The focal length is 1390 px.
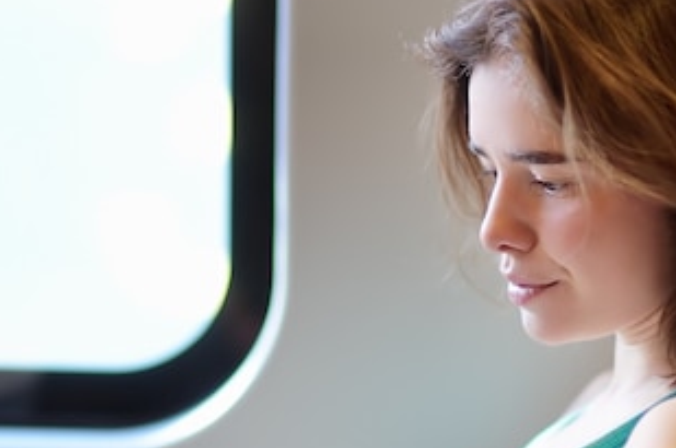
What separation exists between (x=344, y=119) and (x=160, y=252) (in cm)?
31

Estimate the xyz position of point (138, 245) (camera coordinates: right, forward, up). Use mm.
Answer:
(-246, 1702, -27)

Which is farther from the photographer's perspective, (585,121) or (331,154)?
(331,154)

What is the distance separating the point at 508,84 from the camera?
1.09 metres

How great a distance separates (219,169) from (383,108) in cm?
23

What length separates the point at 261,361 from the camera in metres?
1.54

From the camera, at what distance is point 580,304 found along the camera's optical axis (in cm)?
109

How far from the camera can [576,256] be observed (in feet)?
3.49

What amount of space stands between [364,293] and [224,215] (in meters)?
0.22

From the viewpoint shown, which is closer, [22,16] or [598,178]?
[598,178]

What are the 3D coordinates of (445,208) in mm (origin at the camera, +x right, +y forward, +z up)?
(118, 1531, 17)

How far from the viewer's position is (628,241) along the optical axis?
1058 mm

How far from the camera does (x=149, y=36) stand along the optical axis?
5.66 feet

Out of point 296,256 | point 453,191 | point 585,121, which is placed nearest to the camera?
point 585,121

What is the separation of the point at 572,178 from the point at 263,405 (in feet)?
1.93

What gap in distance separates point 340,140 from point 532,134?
0.50m

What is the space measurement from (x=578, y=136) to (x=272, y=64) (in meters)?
0.67

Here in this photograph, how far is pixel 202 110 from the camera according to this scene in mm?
1685

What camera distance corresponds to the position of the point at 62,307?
174 centimetres

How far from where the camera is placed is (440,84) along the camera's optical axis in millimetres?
1281

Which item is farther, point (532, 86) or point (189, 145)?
point (189, 145)

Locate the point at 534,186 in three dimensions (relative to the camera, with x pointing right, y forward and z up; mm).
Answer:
(152, 1083, 28)

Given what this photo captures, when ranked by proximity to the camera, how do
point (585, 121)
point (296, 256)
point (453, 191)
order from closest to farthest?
point (585, 121) → point (453, 191) → point (296, 256)
